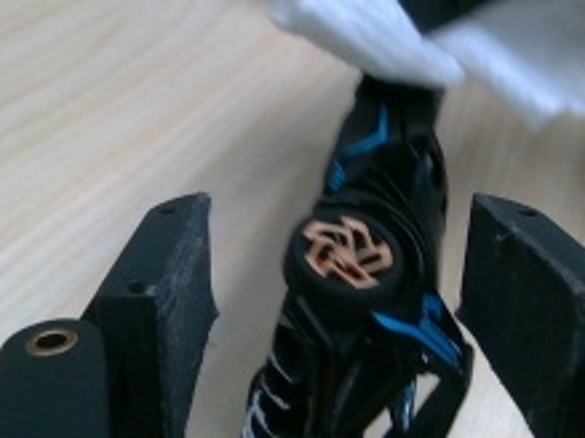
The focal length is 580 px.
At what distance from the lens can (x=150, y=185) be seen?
201mm

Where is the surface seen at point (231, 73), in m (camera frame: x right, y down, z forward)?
(-0.027, -0.065, 0.255)

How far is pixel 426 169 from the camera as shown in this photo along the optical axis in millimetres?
118

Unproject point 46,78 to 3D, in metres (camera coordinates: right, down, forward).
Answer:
(-0.099, -0.056, 0.230)

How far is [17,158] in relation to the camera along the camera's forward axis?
7.79 inches

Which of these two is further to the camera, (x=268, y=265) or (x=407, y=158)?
(x=268, y=265)

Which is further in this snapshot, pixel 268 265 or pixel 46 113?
pixel 46 113

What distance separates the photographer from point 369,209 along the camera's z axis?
0.332 ft

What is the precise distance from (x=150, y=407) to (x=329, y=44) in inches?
3.60

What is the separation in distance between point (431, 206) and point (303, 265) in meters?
0.034

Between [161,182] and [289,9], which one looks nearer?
[289,9]

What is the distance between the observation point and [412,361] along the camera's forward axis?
88mm

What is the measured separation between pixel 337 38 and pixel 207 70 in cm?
13.4

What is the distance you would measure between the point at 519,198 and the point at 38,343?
8.13 inches

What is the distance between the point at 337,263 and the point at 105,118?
0.157 metres

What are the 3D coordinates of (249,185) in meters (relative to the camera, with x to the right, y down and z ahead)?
(-0.015, -0.012, 0.210)

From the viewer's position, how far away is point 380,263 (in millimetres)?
93

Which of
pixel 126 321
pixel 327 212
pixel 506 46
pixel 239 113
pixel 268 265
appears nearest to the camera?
pixel 126 321

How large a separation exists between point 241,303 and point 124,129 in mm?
88

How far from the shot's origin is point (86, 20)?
0.264 m

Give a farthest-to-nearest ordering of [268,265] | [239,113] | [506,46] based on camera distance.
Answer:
[239,113] > [268,265] > [506,46]

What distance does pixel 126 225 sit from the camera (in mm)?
187

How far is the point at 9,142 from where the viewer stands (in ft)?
0.663
